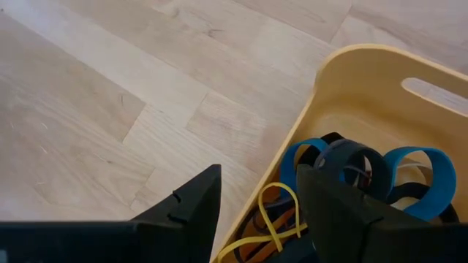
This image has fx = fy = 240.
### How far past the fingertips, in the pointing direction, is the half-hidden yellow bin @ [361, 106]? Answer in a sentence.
Counting only the direction the gripper points, the half-hidden yellow bin @ [361, 106] is ahead of the jaw tips by 3.5 in.

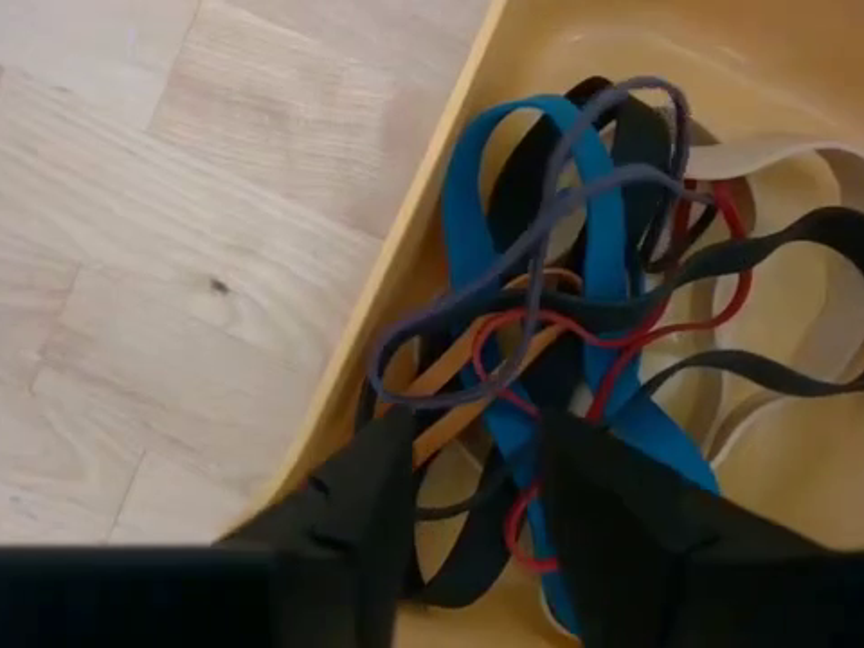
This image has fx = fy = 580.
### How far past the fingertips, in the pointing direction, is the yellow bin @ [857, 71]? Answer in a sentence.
Counting only the direction the gripper points, the yellow bin @ [857, 71] is ahead of the jaw tips by 2.6 in.

